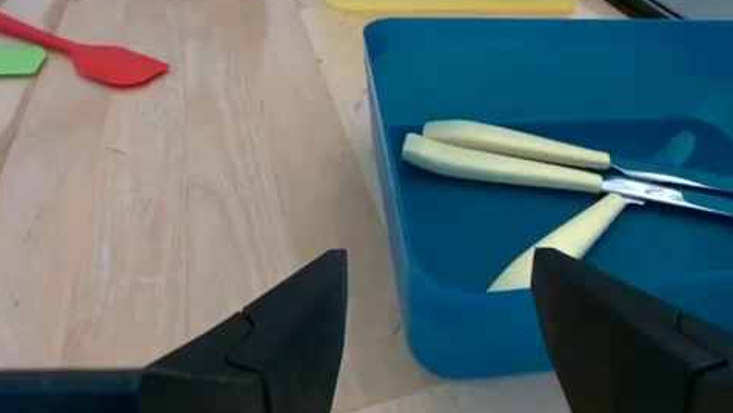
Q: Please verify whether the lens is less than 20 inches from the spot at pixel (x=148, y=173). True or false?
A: True.
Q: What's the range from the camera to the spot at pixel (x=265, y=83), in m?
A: Depth: 0.347 metres.
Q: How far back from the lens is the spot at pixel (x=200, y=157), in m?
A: Looks like 0.289 metres.
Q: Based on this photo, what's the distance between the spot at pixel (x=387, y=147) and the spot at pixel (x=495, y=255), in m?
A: ~0.086 metres
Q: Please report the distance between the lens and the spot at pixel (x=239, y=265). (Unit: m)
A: It's roughly 0.235 metres from the lens.
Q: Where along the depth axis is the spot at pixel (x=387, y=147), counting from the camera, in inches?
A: I'd say 7.7 inches.
